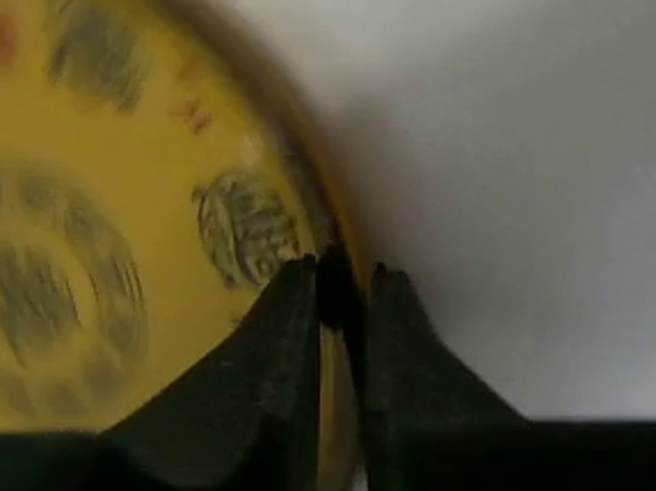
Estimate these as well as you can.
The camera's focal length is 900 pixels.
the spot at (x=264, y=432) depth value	8cm
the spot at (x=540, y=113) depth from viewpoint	13cm
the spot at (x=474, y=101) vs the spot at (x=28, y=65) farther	the spot at (x=28, y=65)
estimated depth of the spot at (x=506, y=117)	13cm
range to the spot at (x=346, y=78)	14cm
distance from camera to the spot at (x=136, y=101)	15cm
